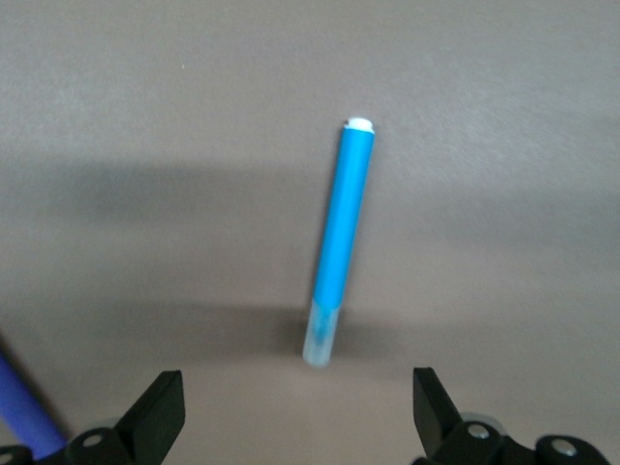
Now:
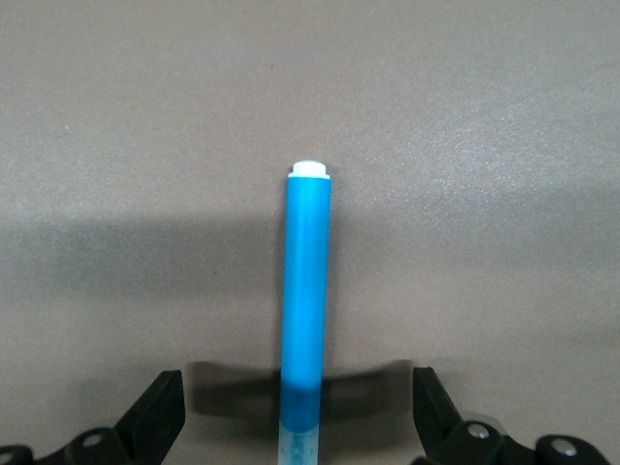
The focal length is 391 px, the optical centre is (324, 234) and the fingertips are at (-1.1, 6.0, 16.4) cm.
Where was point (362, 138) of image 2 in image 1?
[400, 107]
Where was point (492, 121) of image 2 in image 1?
[494, 108]
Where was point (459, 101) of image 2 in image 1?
[473, 89]
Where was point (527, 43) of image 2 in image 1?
[528, 52]
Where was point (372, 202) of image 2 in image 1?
[400, 156]
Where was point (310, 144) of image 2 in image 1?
[361, 105]
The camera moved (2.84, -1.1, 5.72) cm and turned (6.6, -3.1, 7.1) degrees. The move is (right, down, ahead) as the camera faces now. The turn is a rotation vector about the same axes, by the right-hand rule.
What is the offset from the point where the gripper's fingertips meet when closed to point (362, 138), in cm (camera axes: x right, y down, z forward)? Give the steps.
In image 1: (400, 107)
Lens distortion: small
With the camera's turn undone = (400, 107) rotated by (-6.6, 3.1, -7.1) degrees = (406, 145)
Disparity in x = 406 - 362 = 44 px
Pixels from centre = 406 - 324 = 82 px
Depth = (focal length * move right - pixels from centre * move ahead) / disparity = (391 * 2.84 - 82 * 5.72) / 44 = (1110.44 - 469.04) / 44 = 641.4 / 44 = 14.6 cm
Right of the camera = (x - centre x) * depth / focal length = (362 - 324) * 14.6 / 391 = 1.4 cm
Down from the camera = (y - centre y) * depth / focal length = (138 - 234) * 14.6 / 391 = -3.6 cm
From the fingertips = (right, down, depth) - fingertips = (1.4, -3.6, 14.6) - (-1.1, 6.0, 16.4) = (2.5, -9.6, -1.8) cm
Between the fingers? no
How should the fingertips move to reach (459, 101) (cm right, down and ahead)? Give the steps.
In image 1: (473, 89)
Lens distortion: small
With the camera's turn undone = (473, 89) rotated by (-6.6, 3.1, -7.1) degrees = (475, 118)
Disparity in y = 118 - 101 = 17 px
Pixels from centre = 118 - 234 = -116 px
Depth = (focal length * move down - pixels from centre * move ahead) / disparity = (391 * (-1.1) - (-116) * 5.72) / 17 = (-430.1 - (-663.52)) / 17 = 233.42 / 17 = 13.7 cm
Right of the camera = (x - centre x) * depth / focal length = (459 - 324) * 13.7 / 391 = 4.7 cm
Down from the camera = (y - centre y) * depth / focal length = (101 - 234) * 13.7 / 391 = -4.7 cm
From the fingertips = (right, down, depth) - fingertips = (4.7, -4.7, 13.7) - (-1.1, 6.0, 16.4) = (5.8, -10.7, -2.7) cm
Between the fingers? no
